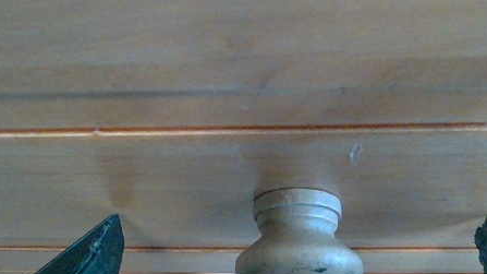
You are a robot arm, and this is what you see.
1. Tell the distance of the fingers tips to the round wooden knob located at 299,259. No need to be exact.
about 1 inch
